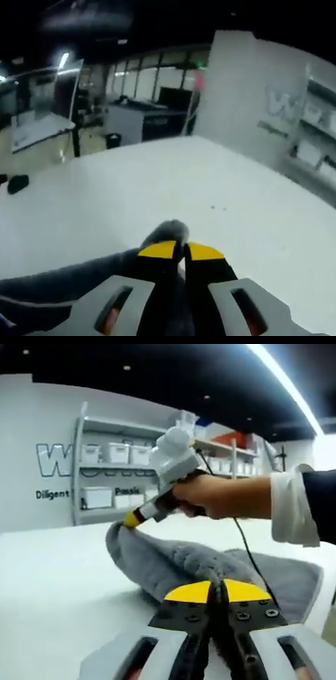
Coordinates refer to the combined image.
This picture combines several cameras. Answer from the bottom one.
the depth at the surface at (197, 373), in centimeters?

235 centimeters

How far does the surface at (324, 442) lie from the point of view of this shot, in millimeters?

3946 millimeters

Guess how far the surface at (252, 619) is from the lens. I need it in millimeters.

65 millimeters

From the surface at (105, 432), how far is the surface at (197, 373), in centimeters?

171 centimeters

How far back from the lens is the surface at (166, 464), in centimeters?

30 centimeters

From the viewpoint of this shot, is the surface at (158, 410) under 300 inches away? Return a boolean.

true

